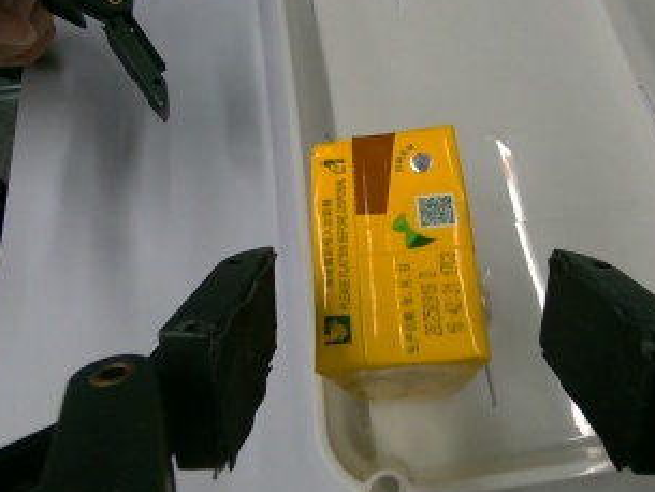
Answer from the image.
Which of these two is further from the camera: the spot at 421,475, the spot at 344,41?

the spot at 344,41

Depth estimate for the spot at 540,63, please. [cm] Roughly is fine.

26 cm

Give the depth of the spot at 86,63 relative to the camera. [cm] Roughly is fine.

30 cm

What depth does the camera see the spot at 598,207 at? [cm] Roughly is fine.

23 cm

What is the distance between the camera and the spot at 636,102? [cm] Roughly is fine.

24 cm

